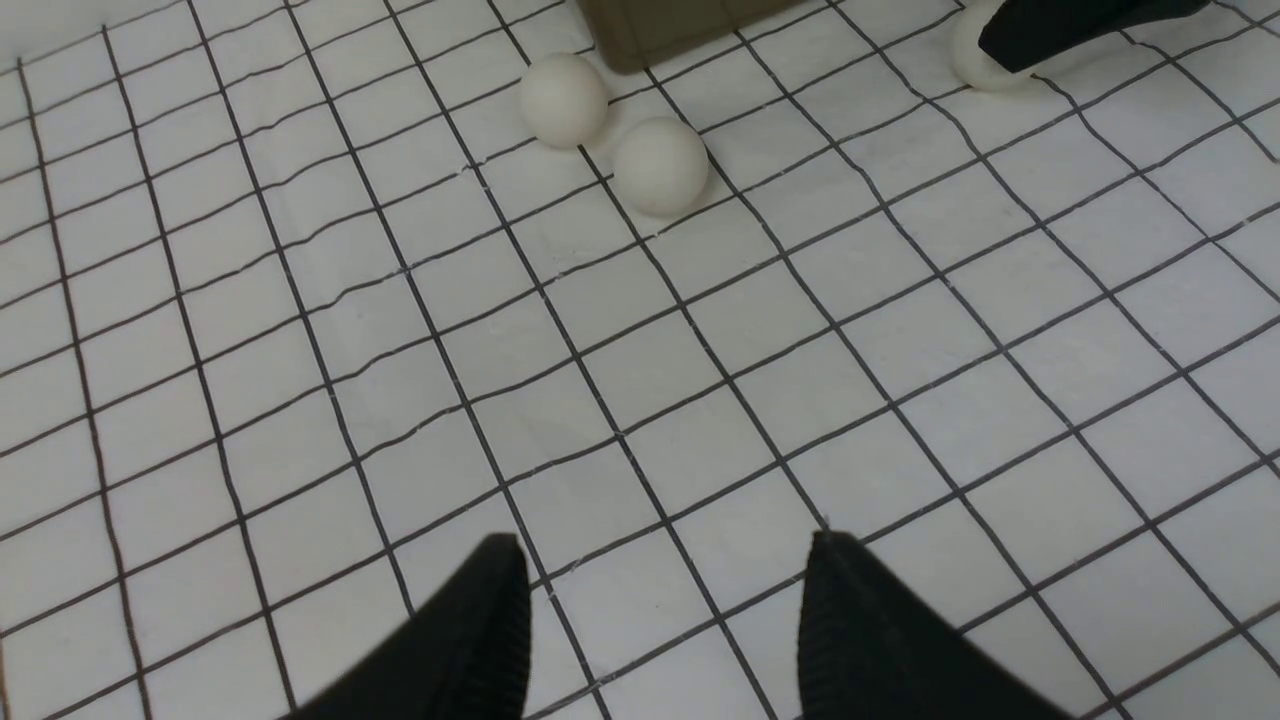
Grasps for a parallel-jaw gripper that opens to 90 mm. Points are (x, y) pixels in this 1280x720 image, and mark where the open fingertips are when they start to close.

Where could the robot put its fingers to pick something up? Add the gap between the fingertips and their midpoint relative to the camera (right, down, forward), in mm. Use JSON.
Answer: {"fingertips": [[498, 130], [636, 112]], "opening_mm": 65, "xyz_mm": [-35, -116, 417]}

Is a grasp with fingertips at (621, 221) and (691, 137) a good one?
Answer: Yes

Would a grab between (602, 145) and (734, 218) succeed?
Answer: Yes

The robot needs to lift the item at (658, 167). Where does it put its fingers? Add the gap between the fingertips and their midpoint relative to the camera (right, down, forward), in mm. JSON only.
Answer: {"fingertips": [[592, 193], [731, 172]], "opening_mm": 61, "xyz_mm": [8, -83, 394]}

